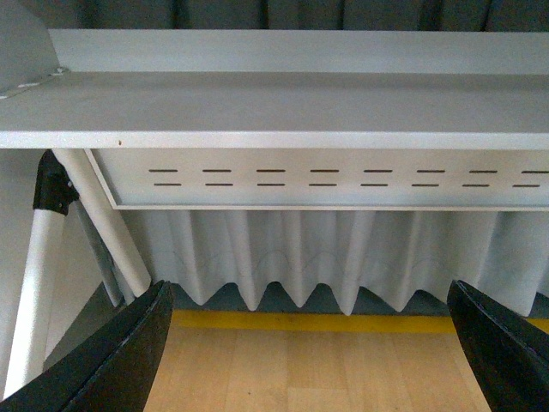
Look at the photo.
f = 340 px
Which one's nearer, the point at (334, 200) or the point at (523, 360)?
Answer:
Of the point at (334, 200) and the point at (523, 360), the one in front from the camera's view is the point at (523, 360).
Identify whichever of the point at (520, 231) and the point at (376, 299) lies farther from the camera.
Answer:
Ranking the point at (520, 231) and the point at (376, 299) by depth, the farther comes out as the point at (376, 299).
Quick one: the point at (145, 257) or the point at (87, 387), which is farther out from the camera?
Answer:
Given the point at (87, 387) and the point at (145, 257), the farther one from the lens is the point at (145, 257).
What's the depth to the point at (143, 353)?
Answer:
The distance from the camera to the point at (143, 353) is 8.1 cm.
